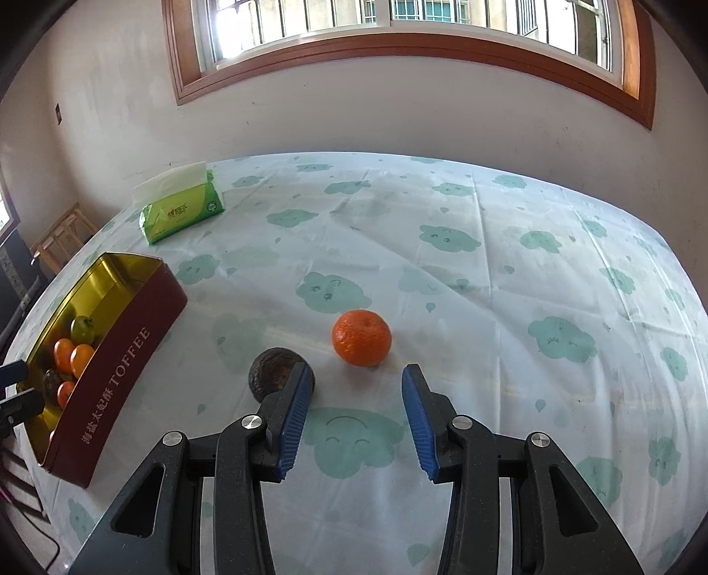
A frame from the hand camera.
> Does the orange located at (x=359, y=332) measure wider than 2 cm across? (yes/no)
Yes.
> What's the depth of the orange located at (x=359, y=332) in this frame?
About 16.5 cm.
